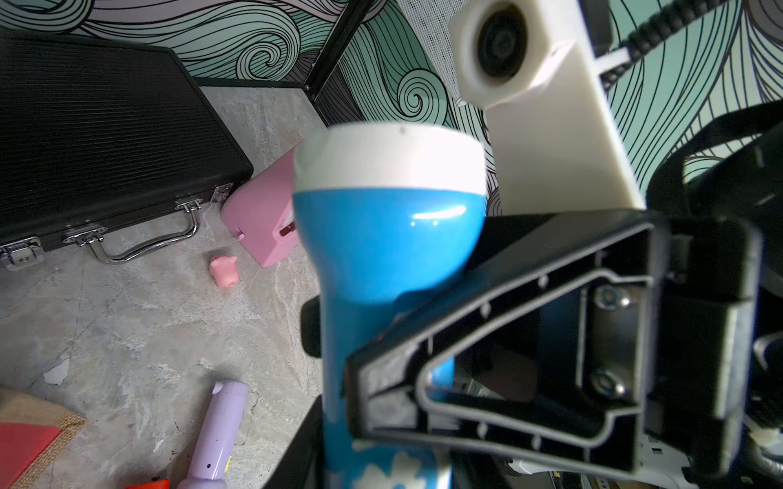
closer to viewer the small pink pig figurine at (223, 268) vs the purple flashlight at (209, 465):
the purple flashlight
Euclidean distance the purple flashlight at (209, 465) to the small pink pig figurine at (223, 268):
21.0 cm
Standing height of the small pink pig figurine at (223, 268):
2.3 cm
